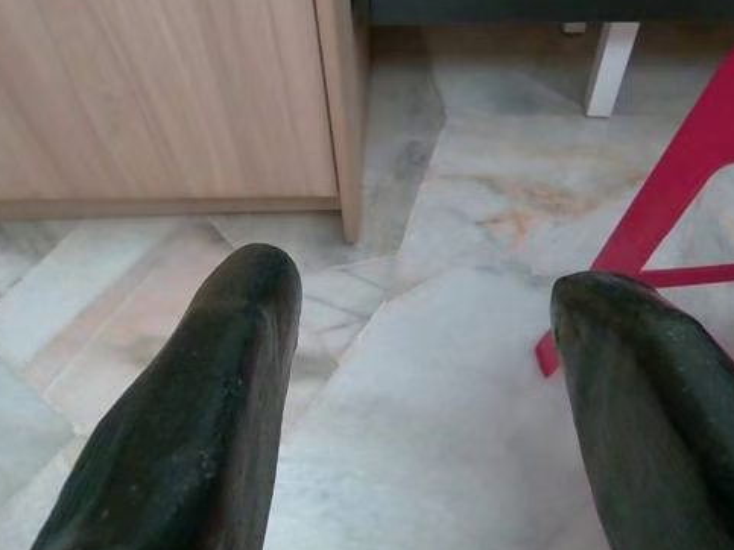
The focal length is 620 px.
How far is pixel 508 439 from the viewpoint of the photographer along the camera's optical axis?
0.649 meters

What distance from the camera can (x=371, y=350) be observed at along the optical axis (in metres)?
0.724

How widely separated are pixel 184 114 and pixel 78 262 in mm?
294

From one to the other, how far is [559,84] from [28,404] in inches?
35.27

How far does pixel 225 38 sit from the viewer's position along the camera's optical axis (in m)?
0.580

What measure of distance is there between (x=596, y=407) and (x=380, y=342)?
646 millimetres

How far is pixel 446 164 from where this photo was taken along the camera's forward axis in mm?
910

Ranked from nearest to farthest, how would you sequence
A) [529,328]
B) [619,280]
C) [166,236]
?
[619,280], [529,328], [166,236]

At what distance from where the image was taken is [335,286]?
782 millimetres

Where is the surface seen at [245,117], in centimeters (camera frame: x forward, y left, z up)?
(65.8, 13.0, 16.8)

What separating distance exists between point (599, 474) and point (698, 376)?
2.8cm

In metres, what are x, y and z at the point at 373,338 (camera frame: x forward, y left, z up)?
(0.734, -0.007, -0.074)

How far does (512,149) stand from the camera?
36.37 inches

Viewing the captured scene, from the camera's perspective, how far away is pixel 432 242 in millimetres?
819

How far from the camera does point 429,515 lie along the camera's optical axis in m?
0.606

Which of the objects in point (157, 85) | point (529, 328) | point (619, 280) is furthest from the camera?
point (529, 328)

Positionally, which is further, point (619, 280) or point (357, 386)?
point (357, 386)

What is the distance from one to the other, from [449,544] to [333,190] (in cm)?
40.5

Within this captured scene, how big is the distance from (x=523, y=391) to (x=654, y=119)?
542 mm

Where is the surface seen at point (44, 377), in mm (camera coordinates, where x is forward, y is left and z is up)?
(723, 371, -118)

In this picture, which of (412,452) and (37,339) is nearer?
(412,452)

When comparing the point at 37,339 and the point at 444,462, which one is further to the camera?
the point at 37,339

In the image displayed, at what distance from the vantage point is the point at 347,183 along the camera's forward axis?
28.70 inches
